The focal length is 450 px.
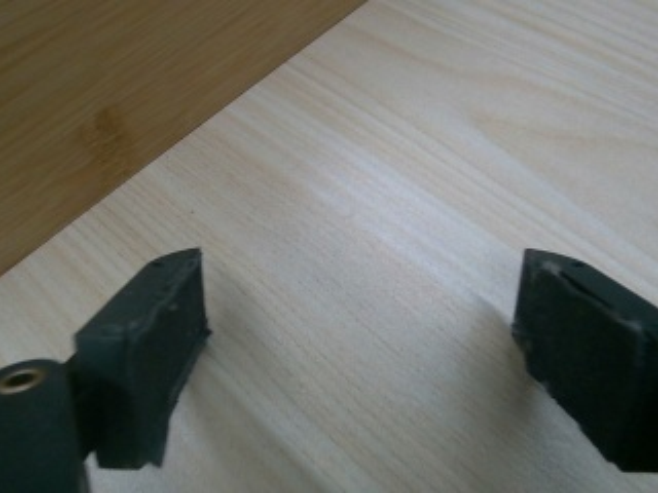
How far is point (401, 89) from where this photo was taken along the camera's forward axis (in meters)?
0.143

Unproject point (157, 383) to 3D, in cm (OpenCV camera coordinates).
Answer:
(-2.6, 2.1, 6.7)

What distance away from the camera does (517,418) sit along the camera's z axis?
97mm

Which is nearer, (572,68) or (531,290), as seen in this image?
(531,290)

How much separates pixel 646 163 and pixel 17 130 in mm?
162

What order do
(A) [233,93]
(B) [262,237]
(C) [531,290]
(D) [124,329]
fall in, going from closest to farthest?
(D) [124,329], (C) [531,290], (B) [262,237], (A) [233,93]

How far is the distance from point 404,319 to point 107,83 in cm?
8.9

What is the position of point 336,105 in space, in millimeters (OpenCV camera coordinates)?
(2, -44, 140)

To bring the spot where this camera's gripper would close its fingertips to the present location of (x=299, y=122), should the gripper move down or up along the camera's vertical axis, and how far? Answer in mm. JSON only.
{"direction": "up", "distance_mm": 44}

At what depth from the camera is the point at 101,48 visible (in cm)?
9.6

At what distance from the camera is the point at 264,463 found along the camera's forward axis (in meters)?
0.092

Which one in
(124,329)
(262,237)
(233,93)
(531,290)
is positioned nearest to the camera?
(124,329)

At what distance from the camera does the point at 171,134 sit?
128 mm

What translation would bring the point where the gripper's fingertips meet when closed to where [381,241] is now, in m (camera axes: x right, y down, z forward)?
(0.007, -0.008, 0.005)

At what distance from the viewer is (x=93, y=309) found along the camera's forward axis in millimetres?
108

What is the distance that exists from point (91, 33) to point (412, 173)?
0.085 metres

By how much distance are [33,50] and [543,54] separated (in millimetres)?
149

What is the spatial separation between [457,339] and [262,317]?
0.152 feet

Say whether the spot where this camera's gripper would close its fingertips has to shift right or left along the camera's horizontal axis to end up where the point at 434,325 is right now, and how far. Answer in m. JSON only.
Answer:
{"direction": "right", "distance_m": 0.019}

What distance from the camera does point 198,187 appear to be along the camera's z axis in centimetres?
12.5

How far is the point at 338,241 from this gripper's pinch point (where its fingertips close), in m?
0.010

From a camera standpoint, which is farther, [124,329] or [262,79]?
[262,79]

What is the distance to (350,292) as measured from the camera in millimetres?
110

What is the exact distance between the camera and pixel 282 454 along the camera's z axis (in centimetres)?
9.3

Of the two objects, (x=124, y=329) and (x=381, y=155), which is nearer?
(x=124, y=329)

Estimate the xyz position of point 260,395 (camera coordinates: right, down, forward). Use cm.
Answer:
(-1.5, 3.3, 9.9)

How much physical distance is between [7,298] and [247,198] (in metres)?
0.065
